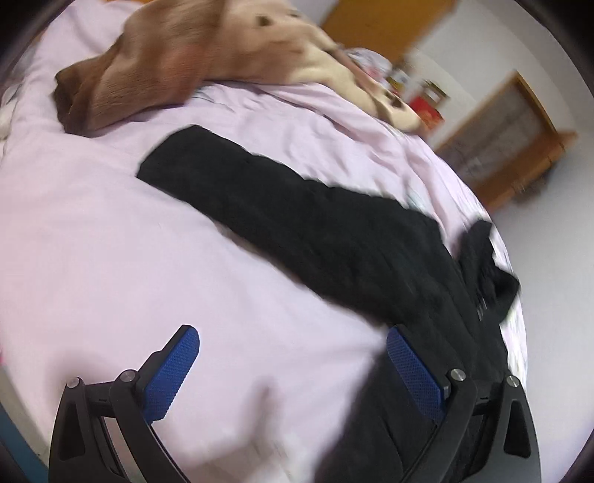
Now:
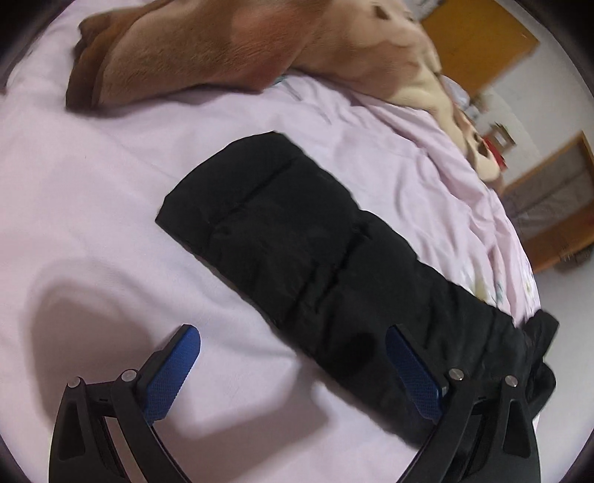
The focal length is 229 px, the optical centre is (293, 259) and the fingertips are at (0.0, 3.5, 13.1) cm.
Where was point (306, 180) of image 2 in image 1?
[209, 143]
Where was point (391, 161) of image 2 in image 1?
[280, 124]
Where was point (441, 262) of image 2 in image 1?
[328, 178]
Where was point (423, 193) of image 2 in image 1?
[315, 141]
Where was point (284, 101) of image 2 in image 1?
[201, 106]
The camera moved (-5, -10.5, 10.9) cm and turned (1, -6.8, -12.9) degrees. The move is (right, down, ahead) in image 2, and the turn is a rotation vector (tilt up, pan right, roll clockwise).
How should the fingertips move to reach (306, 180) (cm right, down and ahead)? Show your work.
Same point in image 1: (209, 143)
Lens distortion: too large to triangulate
Depth by eye ≈ 15.3 cm
Right of the camera ≈ 0.9 cm
Down from the camera ≈ -5.5 cm
Offset = (right, down, depth) - fingertips = (0.9, -5.5, 15.3) - (0.0, 3.5, 13.1) = (0.9, -9.0, 2.2) cm
Between the fingers? no
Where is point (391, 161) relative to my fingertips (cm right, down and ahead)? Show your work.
Same point in image 1: (280, 124)
Lens distortion: too large to triangulate
Depth by eye ≈ 27.1 cm
Right of the camera ≈ 13.4 cm
Down from the camera ≈ -13.5 cm
Offset = (right, down, depth) - fingertips = (13.4, -13.5, 27.1) - (0.0, 3.5, 13.1) = (13.4, -17.0, 14.0) cm
Between the fingers? no
